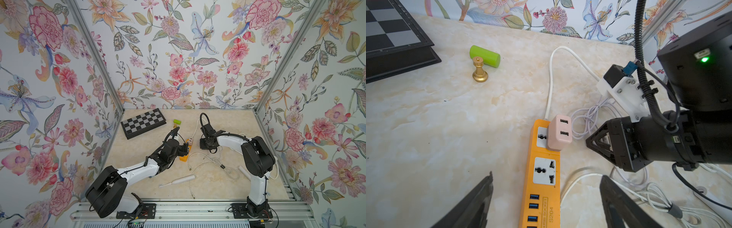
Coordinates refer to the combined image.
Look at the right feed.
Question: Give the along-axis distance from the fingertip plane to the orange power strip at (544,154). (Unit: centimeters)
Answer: 8.6

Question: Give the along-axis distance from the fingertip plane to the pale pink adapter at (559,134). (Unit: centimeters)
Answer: 8.2

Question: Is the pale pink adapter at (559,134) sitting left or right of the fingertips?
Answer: right

